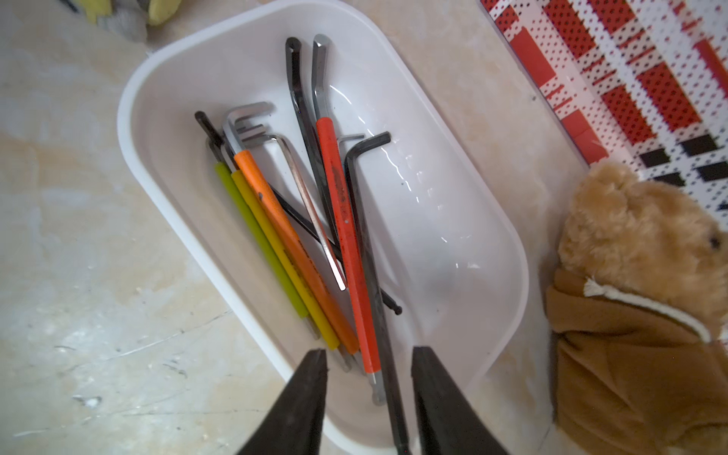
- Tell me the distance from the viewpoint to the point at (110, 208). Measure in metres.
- About 0.173 m.
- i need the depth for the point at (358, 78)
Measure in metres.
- About 0.210 m.
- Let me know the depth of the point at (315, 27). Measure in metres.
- About 0.193 m.
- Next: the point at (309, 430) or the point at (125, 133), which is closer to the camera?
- The point at (309, 430).
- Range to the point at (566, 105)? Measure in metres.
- About 0.318 m.
